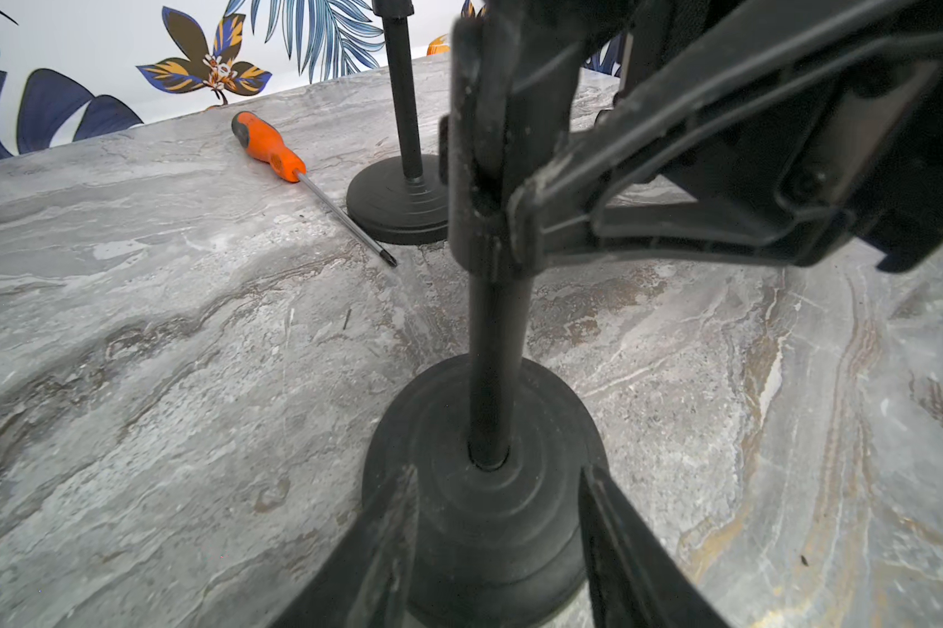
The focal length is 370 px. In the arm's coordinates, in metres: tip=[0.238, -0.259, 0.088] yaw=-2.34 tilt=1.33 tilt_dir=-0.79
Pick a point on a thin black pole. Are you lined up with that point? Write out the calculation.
Thin black pole: pixel (492, 366)
Spot straight below the gripper: (493, 563)
Gap right in the picture ≈ -0.003 m
Gap up in the picture ≈ 0.026 m
Picture right, in the arm's axes = (cos(yaw), sin(yaw)) = (cos(-2.34), sin(-2.34)) = (-0.696, -0.718)
Picture up, in the arm's axes = (-sin(yaw), cos(yaw)) = (0.718, -0.696)
Move = gap right × picture right + gap up × picture up = -0.003 × (-0.696, -0.718) + 0.026 × (0.718, -0.696) = (0.021, -0.016) m
Goal = tip + move = (0.238, -0.259) + (0.021, -0.016) = (0.259, -0.275) m
Distance to move = √(0.021² + (-0.016)²) = 0.026 m
Lined up (within 0.02 m)? 0.026 ≥ 0.02, so no
